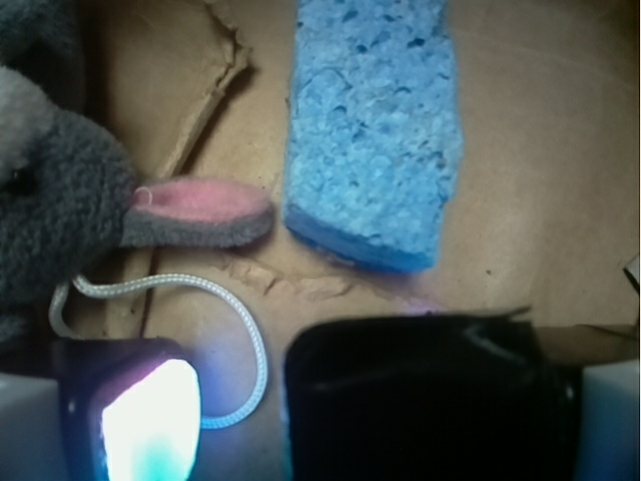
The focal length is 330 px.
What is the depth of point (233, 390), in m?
0.064
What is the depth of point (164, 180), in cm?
6.4
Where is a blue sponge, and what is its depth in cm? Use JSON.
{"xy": [375, 142], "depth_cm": 4.9}
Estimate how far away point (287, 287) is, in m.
0.066
